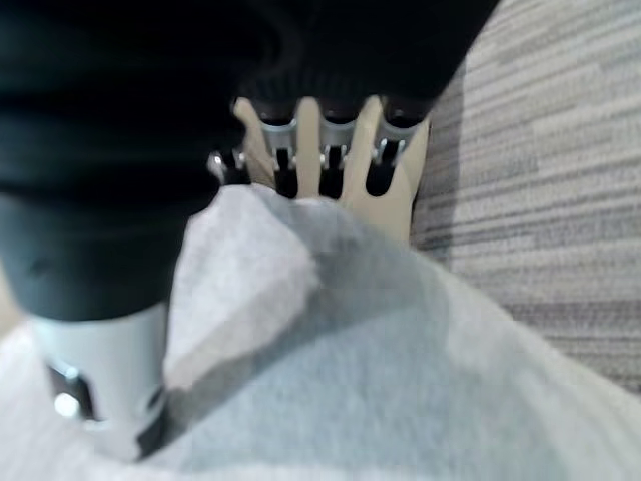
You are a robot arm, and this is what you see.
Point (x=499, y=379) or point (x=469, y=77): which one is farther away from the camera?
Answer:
point (x=469, y=77)
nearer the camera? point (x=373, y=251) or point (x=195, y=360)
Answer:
point (x=195, y=360)
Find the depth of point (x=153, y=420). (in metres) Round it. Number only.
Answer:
0.08
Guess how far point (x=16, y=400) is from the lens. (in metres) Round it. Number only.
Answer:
0.09
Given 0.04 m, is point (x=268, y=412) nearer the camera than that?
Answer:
No.
